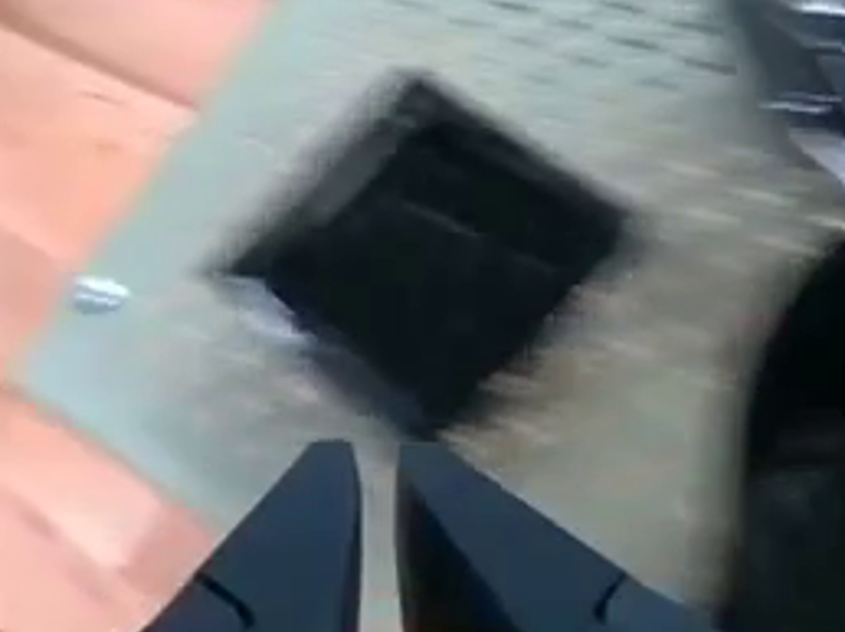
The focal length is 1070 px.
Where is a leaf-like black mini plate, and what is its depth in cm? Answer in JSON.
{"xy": [437, 243], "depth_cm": 21.2}
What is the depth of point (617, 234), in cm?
19.8
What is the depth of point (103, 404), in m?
0.25
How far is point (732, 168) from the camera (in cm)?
21.3
